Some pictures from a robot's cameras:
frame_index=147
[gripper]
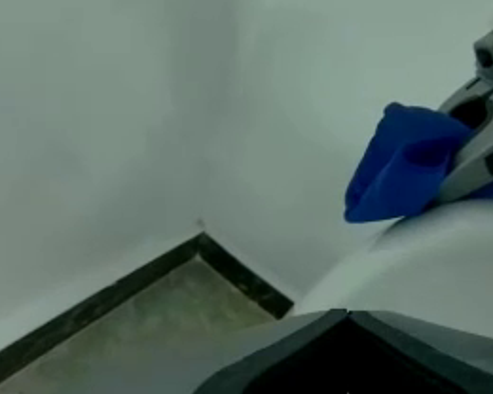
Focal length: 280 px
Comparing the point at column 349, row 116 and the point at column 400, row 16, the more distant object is the point at column 349, row 116.
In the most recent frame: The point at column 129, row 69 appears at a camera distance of 422 millimeters.
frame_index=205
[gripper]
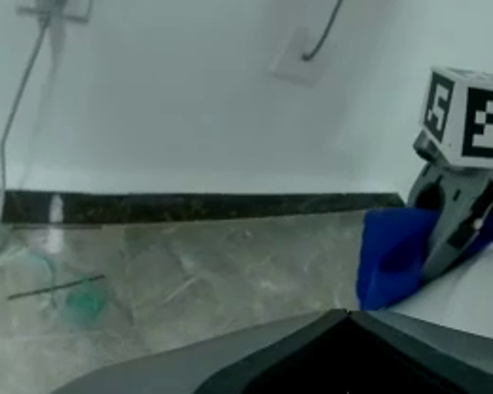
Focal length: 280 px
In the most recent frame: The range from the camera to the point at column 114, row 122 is 425 millimeters.
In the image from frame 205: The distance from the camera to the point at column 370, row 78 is 489 millimeters.
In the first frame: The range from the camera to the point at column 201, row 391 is 66 millimeters.
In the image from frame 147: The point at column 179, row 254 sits 810 millimeters from the camera.
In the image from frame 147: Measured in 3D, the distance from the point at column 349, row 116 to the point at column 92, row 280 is 607 millimeters.
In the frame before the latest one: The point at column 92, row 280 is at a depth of 586 millimeters.
